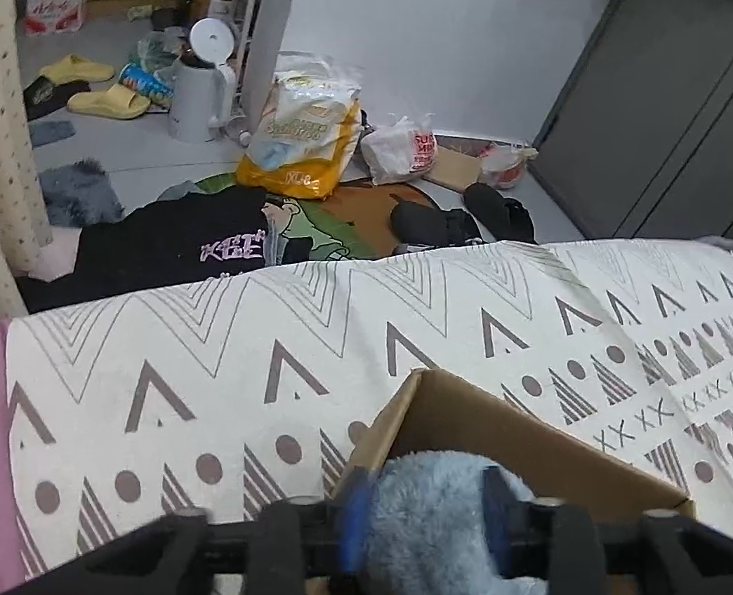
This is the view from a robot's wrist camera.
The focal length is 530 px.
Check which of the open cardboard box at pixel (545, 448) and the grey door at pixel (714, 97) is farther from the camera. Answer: the grey door
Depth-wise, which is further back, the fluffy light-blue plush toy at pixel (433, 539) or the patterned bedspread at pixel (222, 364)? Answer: the patterned bedspread
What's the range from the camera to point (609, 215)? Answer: roughly 55.6 in
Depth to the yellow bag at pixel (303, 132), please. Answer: roughly 43.0 in
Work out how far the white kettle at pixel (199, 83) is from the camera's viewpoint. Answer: roughly 45.1 in
